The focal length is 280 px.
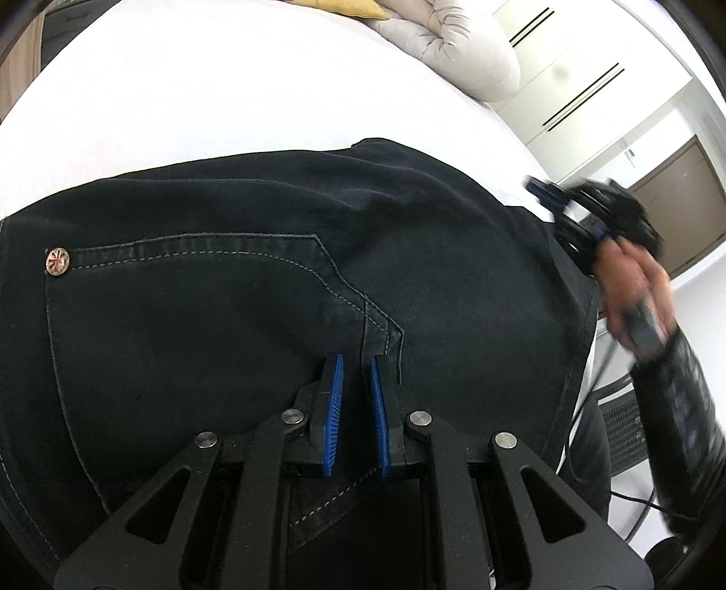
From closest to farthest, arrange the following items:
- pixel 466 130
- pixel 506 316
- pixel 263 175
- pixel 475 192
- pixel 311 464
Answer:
pixel 311 464 < pixel 263 175 < pixel 506 316 < pixel 475 192 < pixel 466 130

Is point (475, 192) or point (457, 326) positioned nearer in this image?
point (457, 326)

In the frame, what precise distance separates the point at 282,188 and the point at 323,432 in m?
0.109

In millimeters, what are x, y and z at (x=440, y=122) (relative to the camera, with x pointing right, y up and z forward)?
(156, 312, 425)

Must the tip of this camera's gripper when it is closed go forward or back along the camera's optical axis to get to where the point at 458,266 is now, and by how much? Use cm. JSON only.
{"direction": "forward", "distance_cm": 4.8}

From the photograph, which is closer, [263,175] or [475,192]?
[263,175]

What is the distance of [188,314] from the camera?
9.2 centimetres

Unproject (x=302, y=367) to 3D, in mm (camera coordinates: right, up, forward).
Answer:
(-21, -29, 110)

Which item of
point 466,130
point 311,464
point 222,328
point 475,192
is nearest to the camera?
point 311,464

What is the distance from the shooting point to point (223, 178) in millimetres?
122

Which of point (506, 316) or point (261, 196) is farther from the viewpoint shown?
point (506, 316)

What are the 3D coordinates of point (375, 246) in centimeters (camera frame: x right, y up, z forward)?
(1.1, 2.6, 14.9)

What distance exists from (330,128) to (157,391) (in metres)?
0.245

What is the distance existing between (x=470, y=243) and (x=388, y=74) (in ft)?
1.506

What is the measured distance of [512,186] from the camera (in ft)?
1.625

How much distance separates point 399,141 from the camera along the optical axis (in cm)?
28.7

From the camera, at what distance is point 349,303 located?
0.130 m

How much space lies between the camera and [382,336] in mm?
131

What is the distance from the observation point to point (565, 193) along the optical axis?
0.224 metres

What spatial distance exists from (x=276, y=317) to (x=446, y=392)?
9.5 centimetres

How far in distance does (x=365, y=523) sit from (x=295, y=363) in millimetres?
78

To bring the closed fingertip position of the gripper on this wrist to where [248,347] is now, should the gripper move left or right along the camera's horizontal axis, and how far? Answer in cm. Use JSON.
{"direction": "left", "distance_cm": 4.0}

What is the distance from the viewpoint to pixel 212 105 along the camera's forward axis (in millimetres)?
165

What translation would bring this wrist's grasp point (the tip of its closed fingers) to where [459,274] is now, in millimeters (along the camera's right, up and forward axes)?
(70, 48, 45)

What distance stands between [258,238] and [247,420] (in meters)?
0.074

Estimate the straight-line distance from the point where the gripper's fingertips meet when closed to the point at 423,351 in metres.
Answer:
0.037

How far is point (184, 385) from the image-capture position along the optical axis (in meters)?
0.085
